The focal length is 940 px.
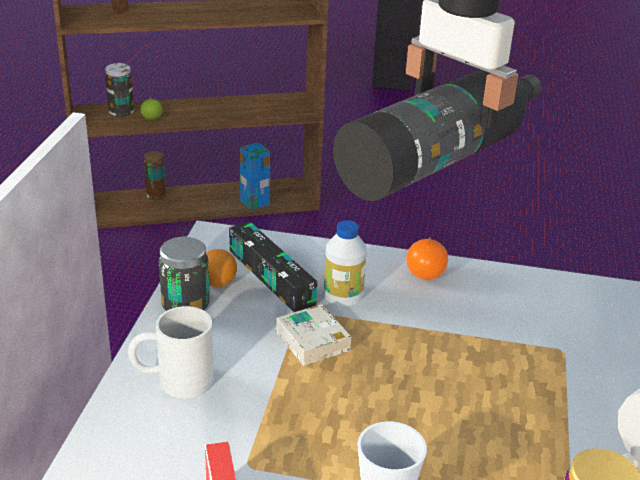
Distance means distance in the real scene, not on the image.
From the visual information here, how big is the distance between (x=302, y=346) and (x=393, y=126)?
0.378m

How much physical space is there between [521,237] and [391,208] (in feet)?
1.375

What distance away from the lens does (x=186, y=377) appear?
1.168 metres

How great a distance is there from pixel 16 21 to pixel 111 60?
66.5 centimetres

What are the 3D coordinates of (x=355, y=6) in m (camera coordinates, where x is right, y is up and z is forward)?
(0.176, 1.156, 4.654)

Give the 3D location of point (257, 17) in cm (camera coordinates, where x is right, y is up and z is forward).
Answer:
(-17.6, 62.5, 264.2)

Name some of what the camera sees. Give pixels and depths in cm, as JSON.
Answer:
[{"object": "mug", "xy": [180, 356], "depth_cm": 114.9}, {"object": "bottle", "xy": [423, 135], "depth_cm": 99.9}]

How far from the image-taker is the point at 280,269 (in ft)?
4.451

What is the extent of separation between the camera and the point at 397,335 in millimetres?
1309

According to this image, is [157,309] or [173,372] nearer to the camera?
[173,372]

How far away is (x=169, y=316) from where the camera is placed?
1188 mm

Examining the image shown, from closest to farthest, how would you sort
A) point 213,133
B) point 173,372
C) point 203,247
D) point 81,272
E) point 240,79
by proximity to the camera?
point 173,372
point 203,247
point 81,272
point 213,133
point 240,79

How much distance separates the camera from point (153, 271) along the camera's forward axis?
8.751ft

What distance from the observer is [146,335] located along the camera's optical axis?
1161 millimetres

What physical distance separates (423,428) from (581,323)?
33.3 centimetres

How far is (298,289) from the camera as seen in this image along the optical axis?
4.340ft

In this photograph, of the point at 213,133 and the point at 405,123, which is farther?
the point at 213,133

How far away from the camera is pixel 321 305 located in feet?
4.324
